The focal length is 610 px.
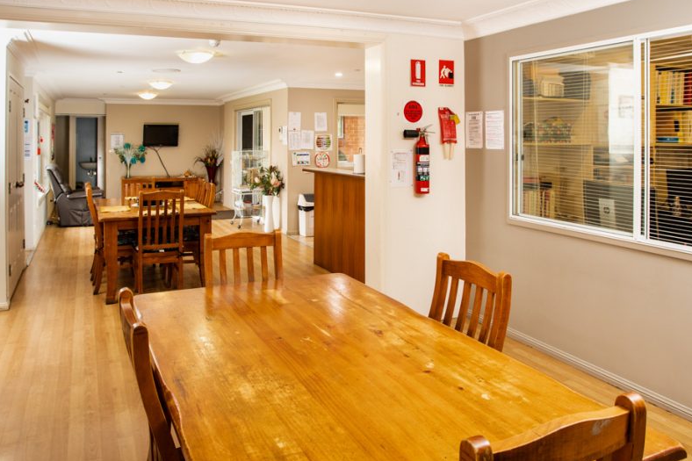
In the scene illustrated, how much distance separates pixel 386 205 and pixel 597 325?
1.61 metres

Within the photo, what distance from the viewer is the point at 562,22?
371 cm

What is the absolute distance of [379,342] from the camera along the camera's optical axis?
77.9 inches

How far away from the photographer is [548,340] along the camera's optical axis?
400 centimetres

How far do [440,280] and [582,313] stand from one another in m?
1.74

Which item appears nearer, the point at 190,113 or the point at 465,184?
the point at 465,184

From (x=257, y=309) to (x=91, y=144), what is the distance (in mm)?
12109

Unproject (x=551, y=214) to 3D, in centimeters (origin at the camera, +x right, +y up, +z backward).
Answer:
(135, 10, -398)

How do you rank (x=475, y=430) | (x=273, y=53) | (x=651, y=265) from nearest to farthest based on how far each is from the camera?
(x=475, y=430), (x=651, y=265), (x=273, y=53)

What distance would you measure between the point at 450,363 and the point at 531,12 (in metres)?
2.85

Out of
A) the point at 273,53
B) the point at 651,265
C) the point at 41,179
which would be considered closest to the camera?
the point at 651,265

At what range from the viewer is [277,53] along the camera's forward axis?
6.42 m

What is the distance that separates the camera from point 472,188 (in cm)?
455

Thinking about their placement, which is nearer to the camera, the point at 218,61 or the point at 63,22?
the point at 63,22

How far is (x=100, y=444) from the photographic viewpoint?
2.86 metres

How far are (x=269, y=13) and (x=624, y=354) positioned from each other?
2966mm

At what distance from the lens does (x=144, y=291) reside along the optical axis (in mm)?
5923

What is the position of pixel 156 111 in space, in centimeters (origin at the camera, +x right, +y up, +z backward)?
(-398, 252, -1302)

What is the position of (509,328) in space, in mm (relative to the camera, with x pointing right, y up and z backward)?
(1176, -705, -4367)

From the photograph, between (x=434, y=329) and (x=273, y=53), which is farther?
(x=273, y=53)

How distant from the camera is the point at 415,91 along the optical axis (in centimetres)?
437

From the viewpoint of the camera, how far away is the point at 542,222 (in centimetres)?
401

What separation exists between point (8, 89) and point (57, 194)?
206 inches
